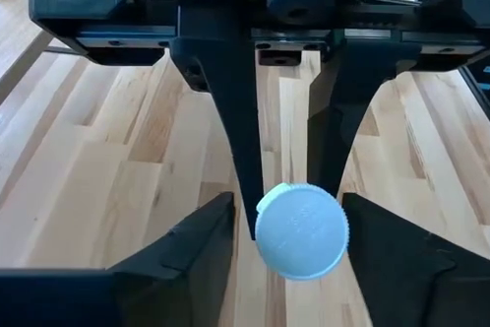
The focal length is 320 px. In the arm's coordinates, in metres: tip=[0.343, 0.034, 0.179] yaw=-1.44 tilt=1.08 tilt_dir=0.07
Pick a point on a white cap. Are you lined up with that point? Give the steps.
White cap: at (300, 231)
Going straight down, the gripper lands: below the picture
Error right in the picture ≈ -0.002 m
Error up in the picture ≈ -0.018 m (measured parallel to the ground, though from here the point appears above the landing spot)
Picture right, in the arm's axes = (cos(yaw), sin(yaw)) = (cos(-1.44), sin(-1.44)) = (0.130, -0.991)
Picture up, in the arm's axes = (-sin(yaw), cos(yaw)) = (0.991, 0.130)
Move = error right × picture right + error up × picture up = -0.002 × (0.130, -0.991) + (-0.018) × (0.991, 0.130) = (-0.018, 0.000) m
Goal = tip + move = (0.343, 0.034) + (-0.018, 0.000) = (0.325, 0.034) m
Distance to move = √((-0.018)² + 0.000²) = 0.018 m
Lined up (within 0.02 m)? 0.018 < 0.02, so yes
